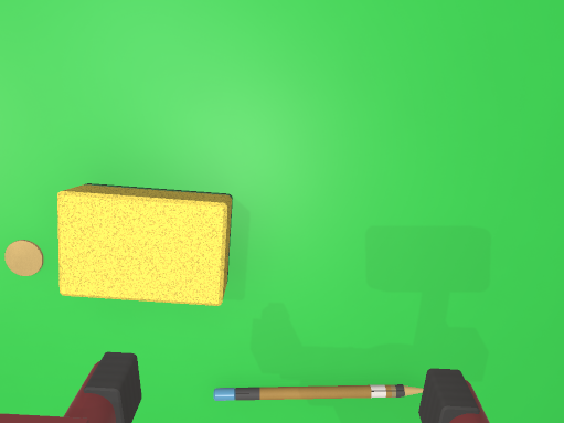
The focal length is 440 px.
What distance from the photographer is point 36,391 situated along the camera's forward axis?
0.953 feet

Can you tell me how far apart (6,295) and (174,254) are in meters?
0.128

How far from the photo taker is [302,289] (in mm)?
284

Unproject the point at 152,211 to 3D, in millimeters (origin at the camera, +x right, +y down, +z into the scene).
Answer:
(-68, 0, 233)

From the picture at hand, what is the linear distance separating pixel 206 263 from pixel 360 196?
0.103 m

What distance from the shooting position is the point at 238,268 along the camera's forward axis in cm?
28.0

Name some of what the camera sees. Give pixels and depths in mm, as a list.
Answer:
- sponge [144, 243]: 236 mm
- pen [315, 392]: 289 mm
- coin [23, 257]: 272 mm

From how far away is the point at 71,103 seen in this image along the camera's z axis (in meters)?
0.259

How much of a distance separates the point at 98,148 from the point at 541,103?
0.867ft

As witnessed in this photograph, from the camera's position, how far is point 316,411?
0.300m

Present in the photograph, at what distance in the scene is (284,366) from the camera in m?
0.293

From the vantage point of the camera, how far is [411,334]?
0.958ft

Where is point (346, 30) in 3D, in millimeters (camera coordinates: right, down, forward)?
(36, -103, 258)

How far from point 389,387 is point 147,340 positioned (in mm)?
162

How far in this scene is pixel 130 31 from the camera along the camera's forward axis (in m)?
0.254
